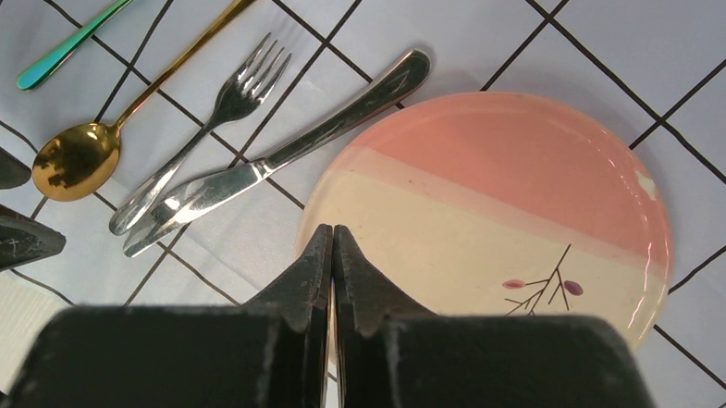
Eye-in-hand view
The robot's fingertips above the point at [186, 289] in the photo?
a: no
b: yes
b: yes
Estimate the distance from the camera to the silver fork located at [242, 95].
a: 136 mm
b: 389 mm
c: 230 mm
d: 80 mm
c: 230 mm
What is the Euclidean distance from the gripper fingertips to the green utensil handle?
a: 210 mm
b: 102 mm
a: 210 mm
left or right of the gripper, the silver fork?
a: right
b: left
b: left
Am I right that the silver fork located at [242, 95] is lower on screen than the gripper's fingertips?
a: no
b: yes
a: no
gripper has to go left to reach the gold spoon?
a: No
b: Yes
b: Yes
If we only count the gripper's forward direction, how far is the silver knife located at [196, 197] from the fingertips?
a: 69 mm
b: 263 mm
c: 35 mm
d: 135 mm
a: 69 mm
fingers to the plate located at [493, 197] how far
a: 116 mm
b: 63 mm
a: 116 mm
